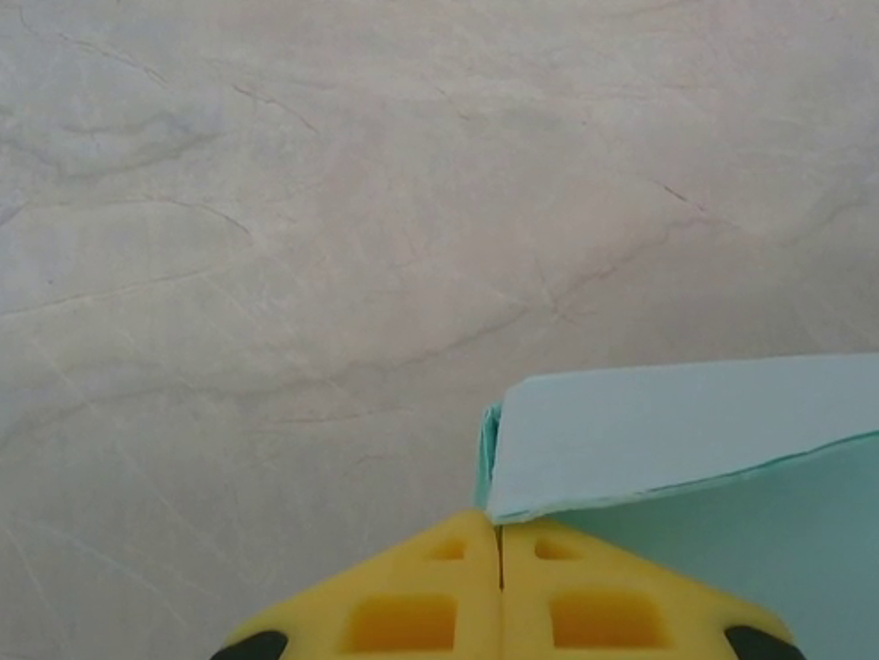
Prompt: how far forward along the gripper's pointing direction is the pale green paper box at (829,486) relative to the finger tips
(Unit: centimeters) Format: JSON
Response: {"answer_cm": 3.0}

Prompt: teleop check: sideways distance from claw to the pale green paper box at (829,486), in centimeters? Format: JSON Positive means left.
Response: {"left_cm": -6.0}

